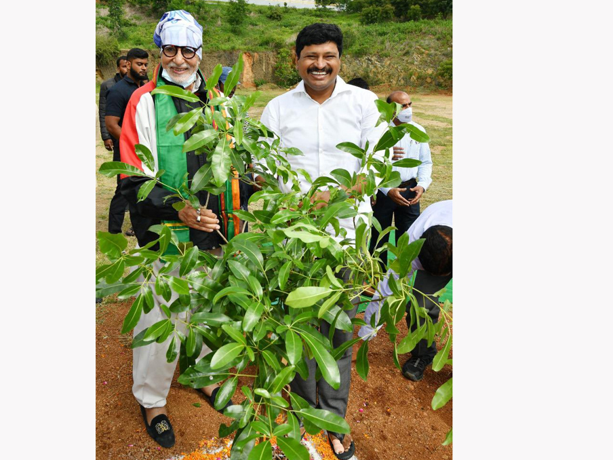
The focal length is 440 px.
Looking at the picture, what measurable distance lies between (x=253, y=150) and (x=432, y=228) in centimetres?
104

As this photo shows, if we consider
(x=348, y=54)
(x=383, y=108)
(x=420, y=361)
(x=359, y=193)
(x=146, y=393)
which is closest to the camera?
(x=383, y=108)

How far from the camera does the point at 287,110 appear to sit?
6.55 feet

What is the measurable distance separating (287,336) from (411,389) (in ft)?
5.90

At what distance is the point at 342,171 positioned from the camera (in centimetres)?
127

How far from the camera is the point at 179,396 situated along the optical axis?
2.24m

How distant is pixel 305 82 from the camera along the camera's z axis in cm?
198

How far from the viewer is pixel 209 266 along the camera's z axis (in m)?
1.32

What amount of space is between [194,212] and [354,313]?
731 millimetres

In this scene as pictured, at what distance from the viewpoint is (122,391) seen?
7.56 feet

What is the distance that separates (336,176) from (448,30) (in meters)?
11.6

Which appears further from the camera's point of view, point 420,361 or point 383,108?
point 420,361

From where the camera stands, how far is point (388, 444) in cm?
213

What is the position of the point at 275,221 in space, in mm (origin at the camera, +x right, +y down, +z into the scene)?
(-74, -20, 1053)

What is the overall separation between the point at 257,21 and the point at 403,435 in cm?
1942

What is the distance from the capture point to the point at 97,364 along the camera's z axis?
2.51 m

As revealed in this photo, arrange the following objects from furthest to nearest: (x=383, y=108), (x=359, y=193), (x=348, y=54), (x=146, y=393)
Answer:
(x=348, y=54)
(x=146, y=393)
(x=359, y=193)
(x=383, y=108)

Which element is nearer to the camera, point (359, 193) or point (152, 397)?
point (359, 193)

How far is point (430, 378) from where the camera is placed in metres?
2.64

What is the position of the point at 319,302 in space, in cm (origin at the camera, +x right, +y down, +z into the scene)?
(3, 19, 115)

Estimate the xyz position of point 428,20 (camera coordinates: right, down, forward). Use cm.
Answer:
(415, -717, 1512)

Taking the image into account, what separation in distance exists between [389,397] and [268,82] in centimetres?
1518

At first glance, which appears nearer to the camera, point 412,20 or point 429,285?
point 429,285
